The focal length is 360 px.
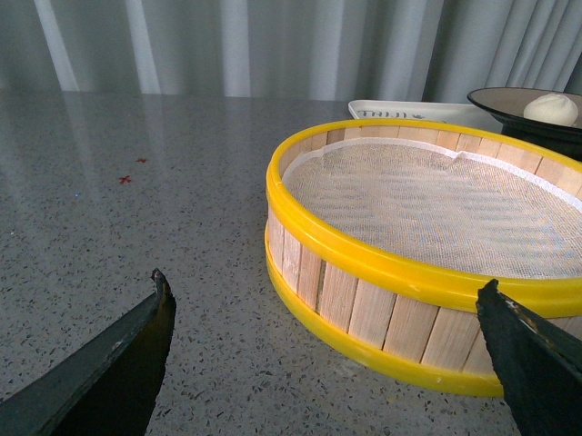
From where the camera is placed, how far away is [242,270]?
244 millimetres

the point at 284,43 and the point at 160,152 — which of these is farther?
the point at 284,43

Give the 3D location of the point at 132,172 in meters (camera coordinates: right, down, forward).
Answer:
(-0.161, -0.052, 0.368)

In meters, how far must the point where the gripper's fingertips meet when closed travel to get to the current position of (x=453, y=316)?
0.078

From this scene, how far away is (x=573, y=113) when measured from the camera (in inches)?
14.26

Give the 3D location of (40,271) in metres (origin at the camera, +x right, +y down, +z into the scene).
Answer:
(-0.164, 0.031, 0.235)

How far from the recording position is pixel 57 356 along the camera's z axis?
0.181 m

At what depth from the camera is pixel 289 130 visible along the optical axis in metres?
0.502

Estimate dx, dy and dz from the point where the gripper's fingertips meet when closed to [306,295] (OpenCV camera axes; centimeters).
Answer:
(0.0, 1.7, 9.3)

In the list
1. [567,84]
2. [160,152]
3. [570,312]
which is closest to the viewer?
[570,312]

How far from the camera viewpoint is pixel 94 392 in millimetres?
64

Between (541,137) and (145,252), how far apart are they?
377 millimetres

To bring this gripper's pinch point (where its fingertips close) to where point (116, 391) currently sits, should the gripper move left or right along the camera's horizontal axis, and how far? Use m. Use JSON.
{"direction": "left", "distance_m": 0.043}

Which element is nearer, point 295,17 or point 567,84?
point 295,17

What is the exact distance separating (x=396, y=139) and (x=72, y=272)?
28.0 centimetres

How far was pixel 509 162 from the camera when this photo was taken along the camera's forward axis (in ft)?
0.980

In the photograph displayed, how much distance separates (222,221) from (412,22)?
1.660 ft

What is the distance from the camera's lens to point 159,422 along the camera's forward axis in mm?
155

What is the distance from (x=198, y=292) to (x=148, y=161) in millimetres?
222

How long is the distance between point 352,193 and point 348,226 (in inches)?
1.97

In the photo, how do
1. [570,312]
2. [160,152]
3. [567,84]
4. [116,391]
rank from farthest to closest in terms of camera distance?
[567,84] > [160,152] > [570,312] > [116,391]

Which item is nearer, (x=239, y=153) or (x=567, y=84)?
(x=239, y=153)

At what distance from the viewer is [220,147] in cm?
43.4

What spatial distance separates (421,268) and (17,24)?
0.759 metres

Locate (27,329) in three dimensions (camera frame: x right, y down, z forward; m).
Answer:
(-0.142, 0.057, 0.194)

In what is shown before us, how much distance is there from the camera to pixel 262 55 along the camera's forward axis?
625mm

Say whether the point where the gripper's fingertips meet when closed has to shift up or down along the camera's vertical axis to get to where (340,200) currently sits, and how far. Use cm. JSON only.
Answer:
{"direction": "up", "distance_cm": 3.9}
